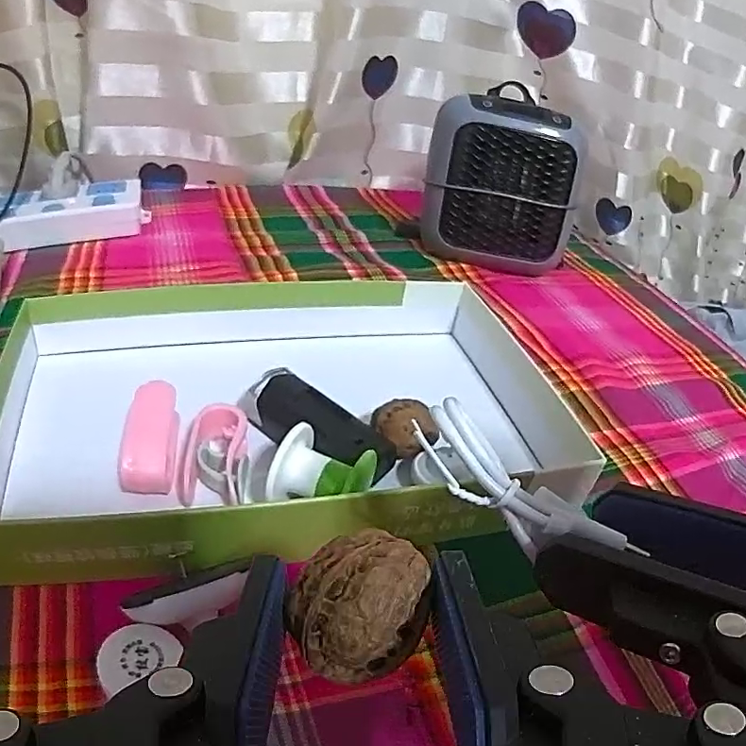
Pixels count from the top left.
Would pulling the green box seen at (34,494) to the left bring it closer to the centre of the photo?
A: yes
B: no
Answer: B
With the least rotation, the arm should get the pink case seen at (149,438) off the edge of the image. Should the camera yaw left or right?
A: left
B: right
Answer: B
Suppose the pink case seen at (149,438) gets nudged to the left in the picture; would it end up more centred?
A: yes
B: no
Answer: B
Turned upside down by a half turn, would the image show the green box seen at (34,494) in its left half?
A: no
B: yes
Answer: A
